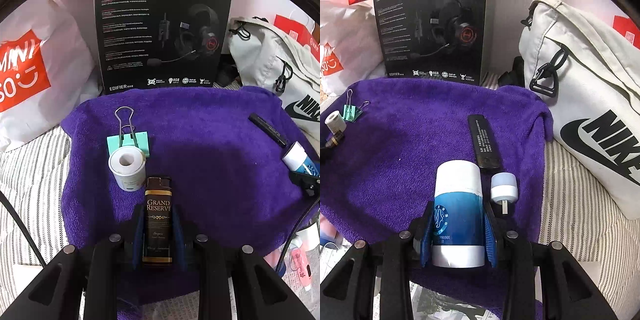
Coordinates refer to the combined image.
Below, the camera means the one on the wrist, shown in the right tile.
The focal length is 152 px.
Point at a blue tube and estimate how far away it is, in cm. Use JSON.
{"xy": [458, 212], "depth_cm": 9.0}
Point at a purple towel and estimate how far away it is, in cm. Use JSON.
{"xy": [406, 147], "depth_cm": 16.2}
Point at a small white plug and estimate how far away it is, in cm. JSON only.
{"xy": [504, 188], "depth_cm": 11.3}
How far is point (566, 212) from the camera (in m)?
0.125
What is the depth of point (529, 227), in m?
0.089
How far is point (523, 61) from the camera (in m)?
0.226
